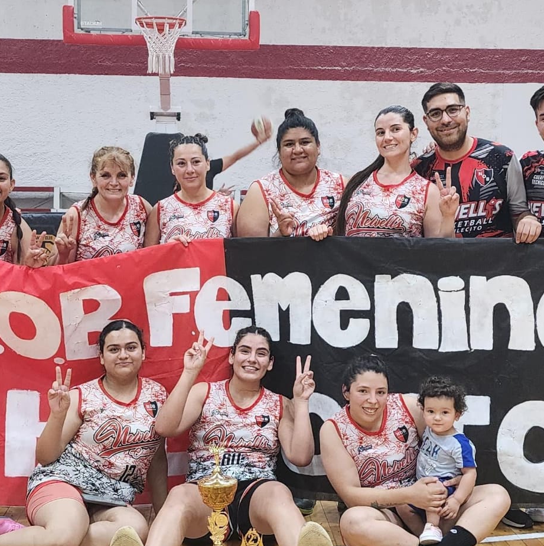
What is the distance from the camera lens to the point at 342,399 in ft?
14.2

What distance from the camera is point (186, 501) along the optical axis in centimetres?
374

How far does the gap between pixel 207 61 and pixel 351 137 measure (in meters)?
2.52

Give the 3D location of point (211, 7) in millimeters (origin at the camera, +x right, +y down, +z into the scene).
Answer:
(-922, -4003, 12865)

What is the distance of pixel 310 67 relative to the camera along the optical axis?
1325cm

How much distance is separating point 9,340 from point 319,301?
1605mm

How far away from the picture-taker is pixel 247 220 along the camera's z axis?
4.48 meters

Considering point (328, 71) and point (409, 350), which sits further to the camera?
point (328, 71)

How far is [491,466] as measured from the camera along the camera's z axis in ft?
14.2

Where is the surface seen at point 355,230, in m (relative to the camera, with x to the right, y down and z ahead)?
(0.43, -0.22, 4.48)

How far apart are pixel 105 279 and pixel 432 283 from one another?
65.5 inches

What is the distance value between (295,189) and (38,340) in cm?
155

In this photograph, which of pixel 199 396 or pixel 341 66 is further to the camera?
pixel 341 66

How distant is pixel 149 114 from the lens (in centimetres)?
1251

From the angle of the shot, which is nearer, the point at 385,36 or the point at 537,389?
the point at 537,389

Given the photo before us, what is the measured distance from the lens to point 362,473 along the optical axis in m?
3.97

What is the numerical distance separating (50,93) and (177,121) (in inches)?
81.1

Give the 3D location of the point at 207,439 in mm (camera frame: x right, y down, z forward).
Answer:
(-304, 787, 4006)

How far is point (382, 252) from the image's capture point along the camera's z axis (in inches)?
172

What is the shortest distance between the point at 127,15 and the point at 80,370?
9.57 metres

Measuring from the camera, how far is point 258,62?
1316 cm
